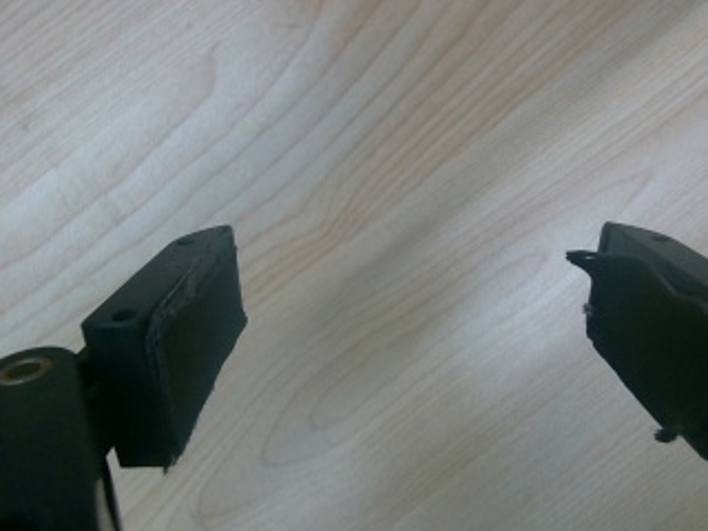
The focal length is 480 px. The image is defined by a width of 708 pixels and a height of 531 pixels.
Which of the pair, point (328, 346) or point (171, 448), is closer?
point (171, 448)

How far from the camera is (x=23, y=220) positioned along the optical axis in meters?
0.18

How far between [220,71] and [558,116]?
123 millimetres

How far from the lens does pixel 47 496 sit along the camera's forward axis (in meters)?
0.05

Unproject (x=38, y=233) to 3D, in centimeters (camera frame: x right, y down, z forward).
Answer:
(-11.3, -1.2, 17.9)

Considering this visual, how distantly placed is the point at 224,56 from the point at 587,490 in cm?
20.5

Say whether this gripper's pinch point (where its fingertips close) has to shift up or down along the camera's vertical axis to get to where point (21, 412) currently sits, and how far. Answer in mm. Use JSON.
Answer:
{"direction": "down", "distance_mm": 23}

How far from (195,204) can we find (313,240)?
4.4 centimetres

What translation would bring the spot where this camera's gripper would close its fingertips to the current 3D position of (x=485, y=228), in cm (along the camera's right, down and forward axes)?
(3.6, -0.9, 6.4)

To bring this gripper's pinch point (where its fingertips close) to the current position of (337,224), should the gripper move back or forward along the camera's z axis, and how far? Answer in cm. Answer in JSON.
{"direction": "forward", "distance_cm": 6.7}

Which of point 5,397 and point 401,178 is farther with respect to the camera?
point 401,178

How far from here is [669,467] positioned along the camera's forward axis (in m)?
0.17

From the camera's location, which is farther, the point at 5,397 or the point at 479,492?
the point at 479,492

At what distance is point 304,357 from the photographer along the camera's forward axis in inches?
6.86

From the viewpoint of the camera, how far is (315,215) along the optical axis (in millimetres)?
174

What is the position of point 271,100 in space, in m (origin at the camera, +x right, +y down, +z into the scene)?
(-0.030, -0.059, 0.175)

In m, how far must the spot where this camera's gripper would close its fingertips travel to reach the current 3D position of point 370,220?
0.07

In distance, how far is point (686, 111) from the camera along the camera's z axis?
0.17 m

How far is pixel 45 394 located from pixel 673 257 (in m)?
0.10

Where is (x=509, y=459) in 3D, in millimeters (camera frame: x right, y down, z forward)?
(57, 70, 171)

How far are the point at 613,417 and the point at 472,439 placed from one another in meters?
0.05

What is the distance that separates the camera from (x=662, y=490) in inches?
6.62

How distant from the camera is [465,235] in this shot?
17.2 centimetres

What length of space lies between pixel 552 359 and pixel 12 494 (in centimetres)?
16.0

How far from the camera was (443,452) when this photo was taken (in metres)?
0.17
